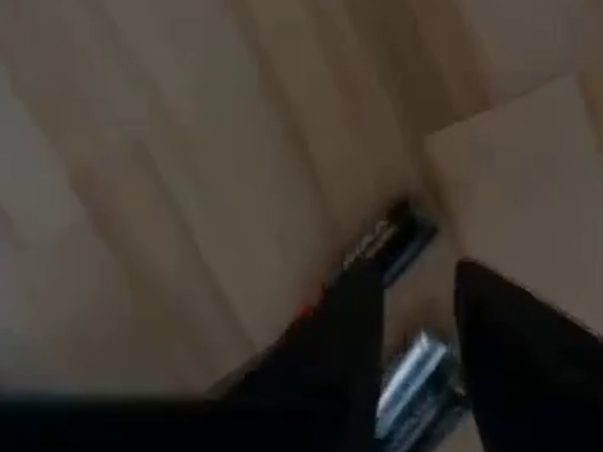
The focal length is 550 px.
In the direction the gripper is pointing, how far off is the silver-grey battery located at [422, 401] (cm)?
About 3.5 centimeters, forward only.
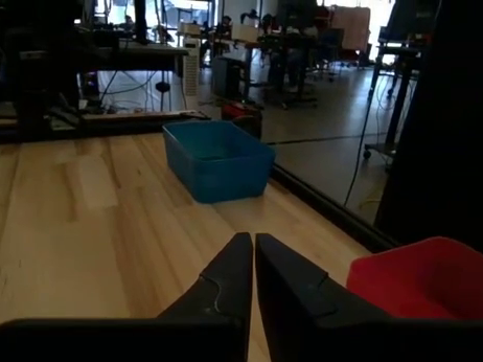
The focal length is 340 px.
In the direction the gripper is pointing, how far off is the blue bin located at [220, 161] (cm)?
About 33.4 centimeters, forward only.
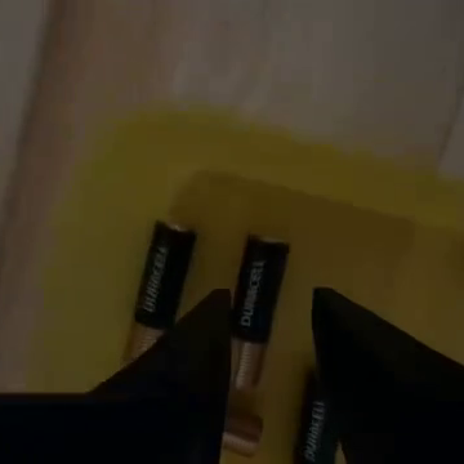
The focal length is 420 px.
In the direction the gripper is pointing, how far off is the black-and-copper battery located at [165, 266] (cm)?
About 2.3 centimeters, forward only.
